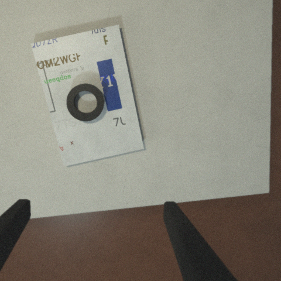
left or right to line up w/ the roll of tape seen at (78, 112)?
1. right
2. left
2.
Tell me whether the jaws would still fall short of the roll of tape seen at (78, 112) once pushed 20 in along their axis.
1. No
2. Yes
1.
